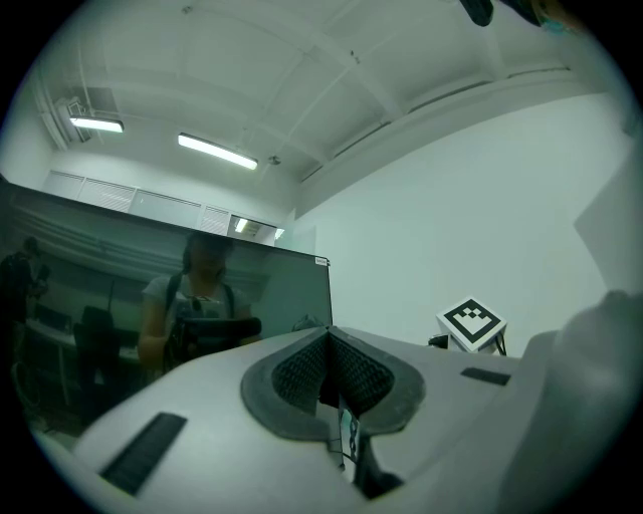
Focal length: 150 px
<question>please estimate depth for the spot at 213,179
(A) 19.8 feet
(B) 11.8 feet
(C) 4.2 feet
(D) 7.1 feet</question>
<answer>D</answer>
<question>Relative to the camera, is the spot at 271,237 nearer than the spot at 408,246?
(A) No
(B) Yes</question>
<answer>A</answer>
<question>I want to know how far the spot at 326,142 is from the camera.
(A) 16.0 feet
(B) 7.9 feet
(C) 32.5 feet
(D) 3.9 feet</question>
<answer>B</answer>
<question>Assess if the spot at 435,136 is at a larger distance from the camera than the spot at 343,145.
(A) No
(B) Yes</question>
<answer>A</answer>
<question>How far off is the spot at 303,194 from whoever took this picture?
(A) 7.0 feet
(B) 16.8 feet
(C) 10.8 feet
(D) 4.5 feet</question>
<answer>C</answer>
